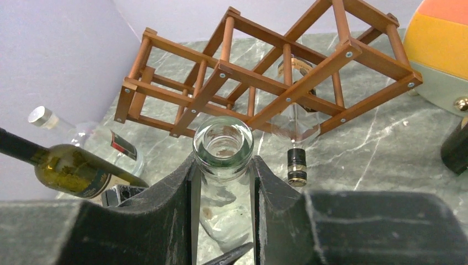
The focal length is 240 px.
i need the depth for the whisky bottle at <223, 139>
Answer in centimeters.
Roughly 13 centimeters.

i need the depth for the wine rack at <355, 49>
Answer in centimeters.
Roughly 26 centimeters.

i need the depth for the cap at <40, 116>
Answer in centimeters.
Roughly 39 centimeters.

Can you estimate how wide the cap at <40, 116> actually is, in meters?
About 0.03 meters.

